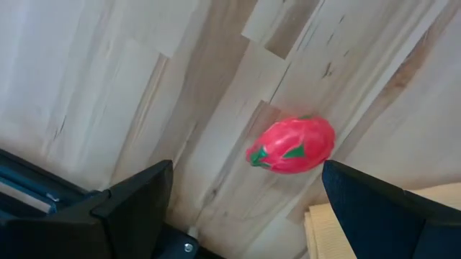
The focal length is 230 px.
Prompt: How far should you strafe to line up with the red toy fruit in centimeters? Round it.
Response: right 4 cm

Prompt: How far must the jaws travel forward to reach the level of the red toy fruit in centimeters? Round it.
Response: 7 cm

